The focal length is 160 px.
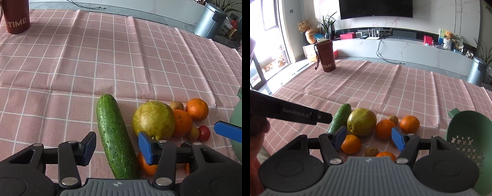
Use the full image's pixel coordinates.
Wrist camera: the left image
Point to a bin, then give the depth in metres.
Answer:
(211,20), 1.290 metres

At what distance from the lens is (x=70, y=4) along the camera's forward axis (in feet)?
4.409

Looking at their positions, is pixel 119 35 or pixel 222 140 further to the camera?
pixel 119 35

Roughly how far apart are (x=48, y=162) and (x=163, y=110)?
164 millimetres

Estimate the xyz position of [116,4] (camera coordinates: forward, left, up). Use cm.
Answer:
(145.4, 4.5, 97.5)

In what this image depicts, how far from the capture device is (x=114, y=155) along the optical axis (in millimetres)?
193

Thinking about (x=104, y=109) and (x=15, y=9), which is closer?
(x=104, y=109)

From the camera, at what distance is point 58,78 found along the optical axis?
0.277 m

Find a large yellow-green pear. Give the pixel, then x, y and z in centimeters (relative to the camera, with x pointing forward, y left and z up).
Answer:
(154,119), at (20.3, -4.3, -2.9)

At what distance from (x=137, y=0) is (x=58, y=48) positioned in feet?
4.784

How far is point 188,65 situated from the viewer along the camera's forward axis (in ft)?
1.309

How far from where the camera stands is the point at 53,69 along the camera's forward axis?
288 millimetres

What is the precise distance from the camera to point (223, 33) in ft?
5.962

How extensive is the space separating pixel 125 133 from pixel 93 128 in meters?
0.056

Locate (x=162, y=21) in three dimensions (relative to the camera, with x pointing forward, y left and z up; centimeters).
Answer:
(149.7, -43.4, 79.7)

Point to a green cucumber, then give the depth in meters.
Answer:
[115, 138], 0.204 meters

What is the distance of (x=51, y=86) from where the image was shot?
0.264 meters

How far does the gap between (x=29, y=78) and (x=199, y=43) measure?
53.6cm

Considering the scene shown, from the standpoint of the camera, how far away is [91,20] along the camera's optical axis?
0.432m

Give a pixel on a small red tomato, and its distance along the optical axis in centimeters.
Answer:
(204, 133), 25.4 centimeters

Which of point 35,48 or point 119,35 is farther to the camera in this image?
point 119,35
